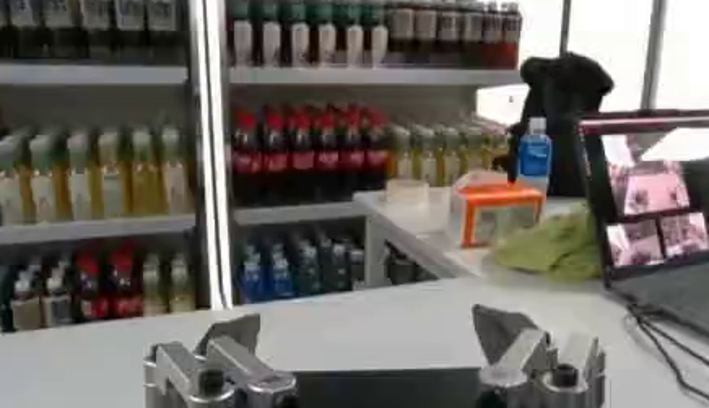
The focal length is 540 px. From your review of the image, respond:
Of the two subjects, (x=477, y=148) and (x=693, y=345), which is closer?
(x=693, y=345)

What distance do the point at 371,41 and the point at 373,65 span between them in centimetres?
6.5

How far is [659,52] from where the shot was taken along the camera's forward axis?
2479mm

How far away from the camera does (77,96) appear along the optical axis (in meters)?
1.540

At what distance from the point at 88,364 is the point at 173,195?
86.1 cm

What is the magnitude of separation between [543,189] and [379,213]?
337 millimetres

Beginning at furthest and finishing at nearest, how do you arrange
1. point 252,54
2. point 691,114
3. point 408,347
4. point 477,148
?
point 477,148
point 252,54
point 691,114
point 408,347

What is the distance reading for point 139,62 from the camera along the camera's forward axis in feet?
4.337

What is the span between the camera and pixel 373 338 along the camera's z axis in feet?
1.943

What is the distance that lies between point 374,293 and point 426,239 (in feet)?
0.901

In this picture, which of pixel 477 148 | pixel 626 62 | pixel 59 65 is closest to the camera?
pixel 59 65

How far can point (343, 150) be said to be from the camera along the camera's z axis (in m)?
1.479

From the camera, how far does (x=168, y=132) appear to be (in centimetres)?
134.7

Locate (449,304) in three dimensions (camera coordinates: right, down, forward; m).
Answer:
(0.121, 0.128, 0.684)

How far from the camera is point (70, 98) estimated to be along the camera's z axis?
1536mm

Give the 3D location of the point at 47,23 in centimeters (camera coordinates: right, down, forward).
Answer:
(-70.0, -41.1, 122.6)

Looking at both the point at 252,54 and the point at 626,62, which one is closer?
the point at 252,54

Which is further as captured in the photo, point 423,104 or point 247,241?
point 423,104

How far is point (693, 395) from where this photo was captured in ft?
1.596

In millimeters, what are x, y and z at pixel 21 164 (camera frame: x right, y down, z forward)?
(-778, -91, 1254)

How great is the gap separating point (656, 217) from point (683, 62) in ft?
7.328

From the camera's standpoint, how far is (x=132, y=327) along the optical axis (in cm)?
60.4

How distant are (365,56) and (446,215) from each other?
1.950 ft
